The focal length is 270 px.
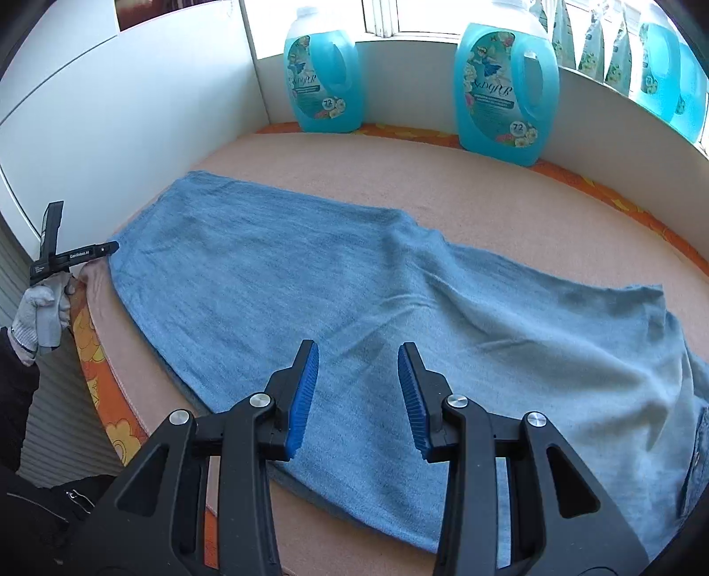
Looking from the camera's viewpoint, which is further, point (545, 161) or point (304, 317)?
point (545, 161)

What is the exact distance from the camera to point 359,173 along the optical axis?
1.134 ft

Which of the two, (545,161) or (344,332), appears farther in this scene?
(545,161)

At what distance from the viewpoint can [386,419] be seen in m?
0.148

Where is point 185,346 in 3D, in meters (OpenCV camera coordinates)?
(-0.144, 0.055, 0.193)

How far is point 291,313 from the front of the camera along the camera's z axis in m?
0.208

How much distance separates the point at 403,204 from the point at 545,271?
16.5cm

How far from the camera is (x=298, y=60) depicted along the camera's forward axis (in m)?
0.381

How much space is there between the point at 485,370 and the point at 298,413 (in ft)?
0.444

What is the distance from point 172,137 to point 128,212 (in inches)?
7.04

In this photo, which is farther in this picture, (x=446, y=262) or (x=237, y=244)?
(x=237, y=244)

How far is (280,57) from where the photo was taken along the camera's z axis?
0.448m

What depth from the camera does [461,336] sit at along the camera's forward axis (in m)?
0.180

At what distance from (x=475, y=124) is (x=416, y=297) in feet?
1.028

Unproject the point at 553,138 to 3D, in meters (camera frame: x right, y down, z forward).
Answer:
(0.331, -0.239, 0.322)

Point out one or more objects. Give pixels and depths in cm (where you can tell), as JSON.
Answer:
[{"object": "pants", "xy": [354, 301], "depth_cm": 21.0}, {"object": "orange patterned cover", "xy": [104, 390]}]

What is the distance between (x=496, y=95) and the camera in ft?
0.921

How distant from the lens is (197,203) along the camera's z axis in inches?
13.65
